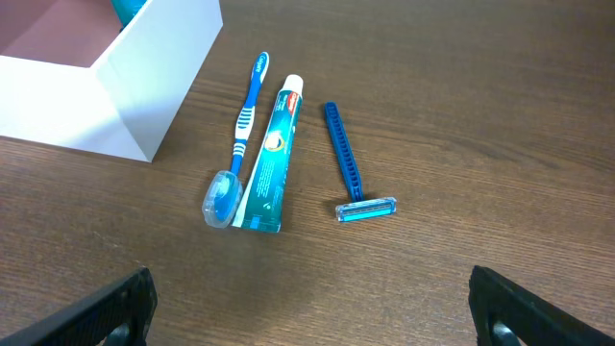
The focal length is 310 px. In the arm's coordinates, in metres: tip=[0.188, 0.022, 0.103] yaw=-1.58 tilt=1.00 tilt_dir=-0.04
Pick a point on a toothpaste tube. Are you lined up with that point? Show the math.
Toothpaste tube: pixel (259, 211)
Going straight down, the gripper lands at: (293, 329)
Offset right in the image ~ -0.027 m
Offset up in the image ~ 0.074 m
Image right, in the arm's axes = (cos(yaw), sin(yaw)) = (cos(-1.58), sin(-1.58)) = (-0.009, -1.000)
Image up, in the arm's axes = (-sin(yaw), cos(yaw)) = (1.000, -0.009)
Move = offset right * image right + offset up * image up = -0.027 * (-0.009, -1.000) + 0.074 * (1.000, -0.009) = (0.074, 0.026) m
Goal = tip + move = (0.188, 0.022) + (0.074, 0.026) = (0.262, 0.048) m
Length of the move = sqrt(0.074**2 + 0.026**2) = 0.078 m
Lined up (within 0.02 m)? 0.078 >= 0.02, so no
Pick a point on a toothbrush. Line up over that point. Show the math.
Toothbrush: pixel (225, 191)
Going straight down, the gripper lands at: (293, 329)
Offset right in the image ~ -0.051 m
Offset up in the image ~ 0.083 m
Image right, in the arm's axes = (cos(yaw), sin(yaw)) = (cos(-1.58), sin(-1.58)) = (-0.009, -1.000)
Image up, in the arm's axes = (-sin(yaw), cos(yaw)) = (1.000, -0.009)
Move = offset right * image right + offset up * image up = -0.051 * (-0.009, -1.000) + 0.083 * (1.000, -0.009) = (0.083, 0.050) m
Goal = tip + move = (0.188, 0.022) + (0.083, 0.050) = (0.271, 0.072) m
Length of the move = sqrt(0.083**2 + 0.050**2) = 0.097 m
Lined up already (within 0.02 m)? 0.097 >= 0.02, so no
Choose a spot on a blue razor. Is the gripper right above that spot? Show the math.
Blue razor: pixel (361, 210)
Going straight down, the gripper lands at: (293, 329)
Offset right in the image ~ 0.044 m
Offset up in the image ~ 0.074 m
Image right, in the arm's axes = (cos(yaw), sin(yaw)) = (cos(-1.58), sin(-1.58)) = (-0.009, -1.000)
Image up, in the arm's axes = (-sin(yaw), cos(yaw)) = (1.000, -0.009)
Move = offset right * image right + offset up * image up = 0.044 * (-0.009, -1.000) + 0.074 * (1.000, -0.009) = (0.074, -0.045) m
Goal = tip + move = (0.188, 0.022) + (0.074, -0.045) = (0.262, -0.023) m
Length of the move = sqrt(0.074**2 + (-0.045)**2) = 0.087 m
Lined up (within 0.02 m)? 0.087 >= 0.02, so no
